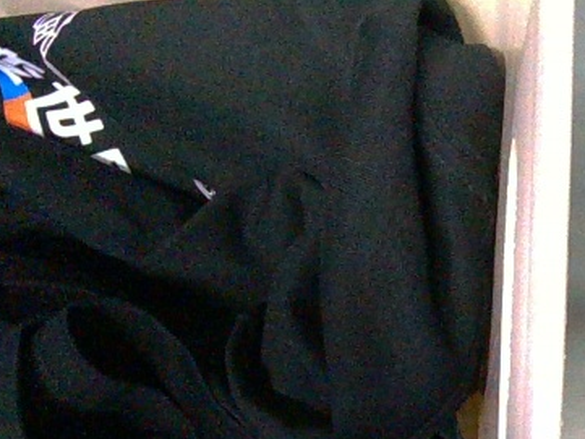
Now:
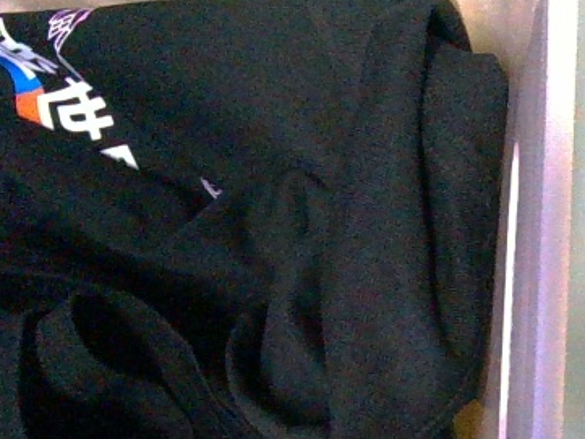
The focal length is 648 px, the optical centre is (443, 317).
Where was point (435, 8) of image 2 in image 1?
moved
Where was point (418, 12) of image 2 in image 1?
moved
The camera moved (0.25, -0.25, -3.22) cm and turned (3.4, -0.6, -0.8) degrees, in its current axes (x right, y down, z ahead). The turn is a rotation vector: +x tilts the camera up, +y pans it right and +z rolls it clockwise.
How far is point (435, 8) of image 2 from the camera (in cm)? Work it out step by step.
Same point in image 1: it moved, so can't triangulate
Depth by eye ≈ 17.0 cm
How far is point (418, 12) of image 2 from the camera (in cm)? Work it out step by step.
Same point in image 1: it moved, so can't triangulate
Depth by eye ≈ 16.7 cm
